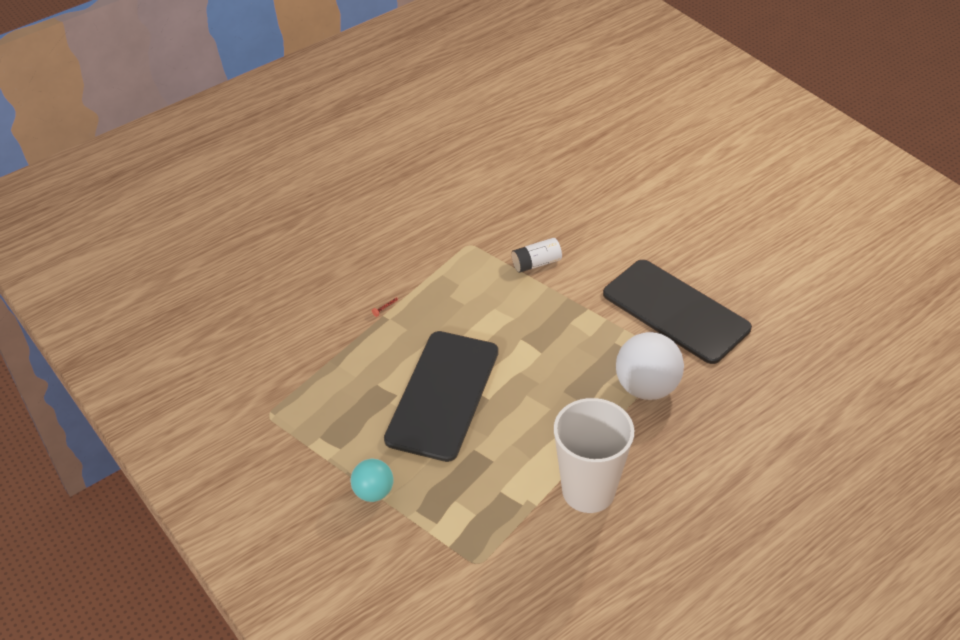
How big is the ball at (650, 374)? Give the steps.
Physical span ≈ 6.5 cm
Opposite edges: (650, 332), (650, 399)
Apparent span = 399 − 332 = 67 px
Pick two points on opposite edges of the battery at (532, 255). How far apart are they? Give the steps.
Physical span ≈ 5.5 cm
Opposite edges: (513, 262), (559, 247)
Apparent span = √((559 − 513)² + (262 − 247)²) = 48 px
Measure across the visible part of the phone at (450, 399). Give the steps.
Physical span ≈ 7.5 cm
Opposite edges: (408, 382), (475, 409)
Apparent span = √((475 − 408)² + (409 − 382)²) = 72 px
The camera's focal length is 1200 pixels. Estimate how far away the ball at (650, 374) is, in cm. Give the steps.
Depth = focal length × physical span / apparent span = 1200 × 6.5 / 67 = 116.4 cm
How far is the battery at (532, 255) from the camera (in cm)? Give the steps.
Depth = focal length × physical span / apparent span = 1200 × 5.5 / 48 = 137.5 cm
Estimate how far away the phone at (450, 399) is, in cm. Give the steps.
Depth = focal length × physical span / apparent span = 1200 × 7.5 / 72 = 125.0 cm
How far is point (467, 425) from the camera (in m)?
1.171
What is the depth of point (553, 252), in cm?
131.5
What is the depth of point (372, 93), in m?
1.552
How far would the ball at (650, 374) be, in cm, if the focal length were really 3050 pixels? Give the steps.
Depth = focal length × physical span / apparent span = 3050 × 6.5 / 67 = 295.9 cm
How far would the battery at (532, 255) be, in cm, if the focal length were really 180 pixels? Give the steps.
Depth = focal length × physical span / apparent span = 180 × 5.5 / 48 = 20.6 cm
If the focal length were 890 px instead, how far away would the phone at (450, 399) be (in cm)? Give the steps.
Depth = focal length × physical span / apparent span = 890 × 7.5 / 72 = 92.7 cm
